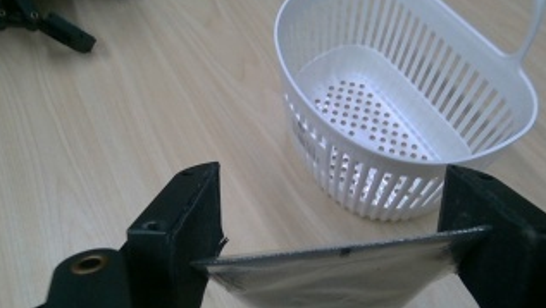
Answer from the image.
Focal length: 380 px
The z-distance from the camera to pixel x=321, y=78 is 32 centimeters.
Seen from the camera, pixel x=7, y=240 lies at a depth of 28 centimeters.
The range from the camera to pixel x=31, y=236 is 28 centimeters.
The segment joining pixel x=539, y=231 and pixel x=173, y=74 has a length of 32 centimeters.
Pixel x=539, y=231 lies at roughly 6 centimeters from the camera.
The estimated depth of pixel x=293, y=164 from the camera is 29 centimeters.
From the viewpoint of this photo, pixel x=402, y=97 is 30 centimeters away.
